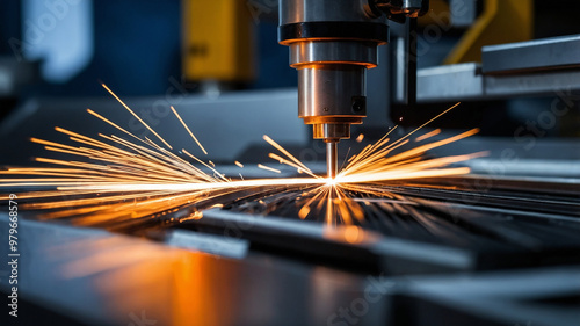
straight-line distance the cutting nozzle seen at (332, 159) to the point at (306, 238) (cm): 18
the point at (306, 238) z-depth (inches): 20
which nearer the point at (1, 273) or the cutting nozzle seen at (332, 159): point at (1, 273)
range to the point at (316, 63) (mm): 637
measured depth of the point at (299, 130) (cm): 101
